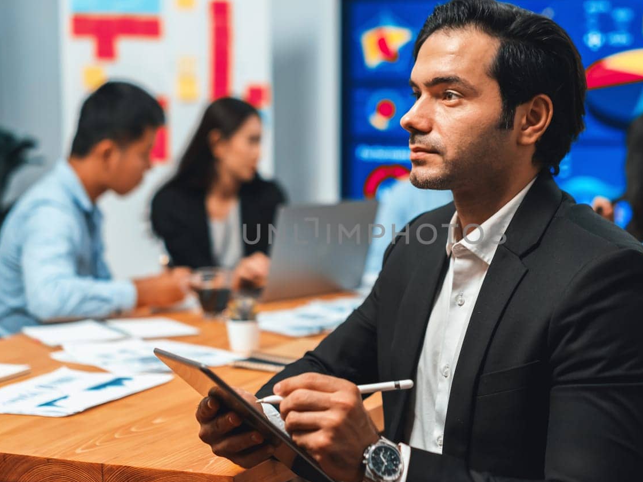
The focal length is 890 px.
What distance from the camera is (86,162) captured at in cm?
277

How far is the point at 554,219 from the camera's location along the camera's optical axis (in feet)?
4.29

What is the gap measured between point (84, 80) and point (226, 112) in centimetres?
108

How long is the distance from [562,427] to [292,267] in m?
1.60

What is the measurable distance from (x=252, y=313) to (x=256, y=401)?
0.80m

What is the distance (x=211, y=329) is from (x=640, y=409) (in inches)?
57.1

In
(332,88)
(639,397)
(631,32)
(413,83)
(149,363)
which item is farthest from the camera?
(332,88)

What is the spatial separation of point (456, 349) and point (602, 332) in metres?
0.27

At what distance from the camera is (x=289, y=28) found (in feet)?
15.6

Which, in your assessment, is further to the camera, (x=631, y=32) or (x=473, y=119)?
(x=631, y=32)

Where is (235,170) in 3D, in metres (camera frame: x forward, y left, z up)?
(3.47, 0.33, 0.27)

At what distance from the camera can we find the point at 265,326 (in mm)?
2341

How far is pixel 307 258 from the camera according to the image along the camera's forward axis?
2.66m

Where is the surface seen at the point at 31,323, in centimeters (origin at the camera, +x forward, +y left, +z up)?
(261, 83, -24)

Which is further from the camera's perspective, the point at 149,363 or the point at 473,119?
the point at 149,363

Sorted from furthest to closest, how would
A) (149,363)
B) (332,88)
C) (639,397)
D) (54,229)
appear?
(332,88) → (54,229) → (149,363) → (639,397)

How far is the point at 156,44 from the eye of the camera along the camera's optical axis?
13.8 feet

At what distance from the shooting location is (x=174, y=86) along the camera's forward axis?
4222mm

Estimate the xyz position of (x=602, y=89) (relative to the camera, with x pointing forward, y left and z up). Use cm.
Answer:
(381, -121, 66)

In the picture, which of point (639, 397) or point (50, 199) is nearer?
point (639, 397)

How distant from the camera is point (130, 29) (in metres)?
4.20

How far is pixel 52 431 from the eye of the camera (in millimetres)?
1481

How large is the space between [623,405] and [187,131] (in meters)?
3.38
